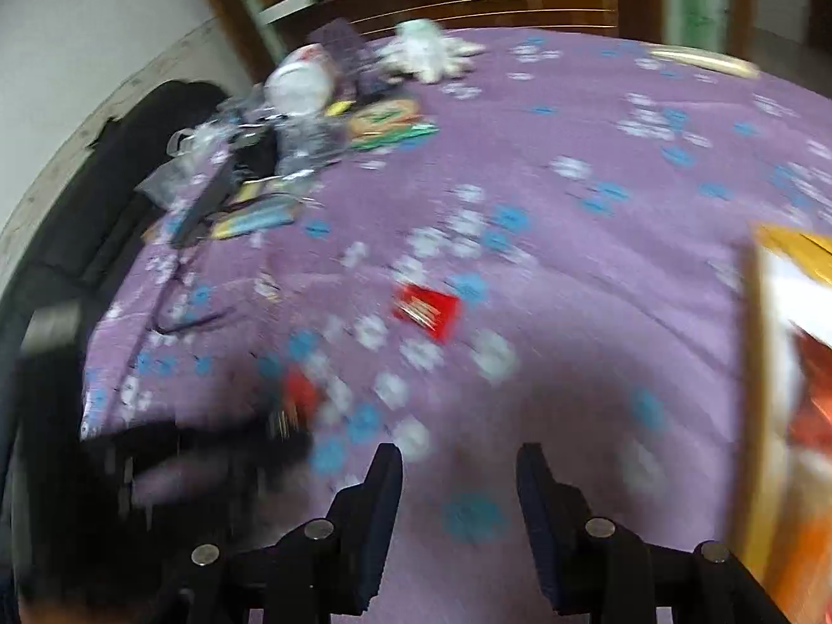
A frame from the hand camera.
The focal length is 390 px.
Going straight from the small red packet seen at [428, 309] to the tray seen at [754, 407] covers 0.19 m.
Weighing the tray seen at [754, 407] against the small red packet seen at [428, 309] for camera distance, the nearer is the tray.
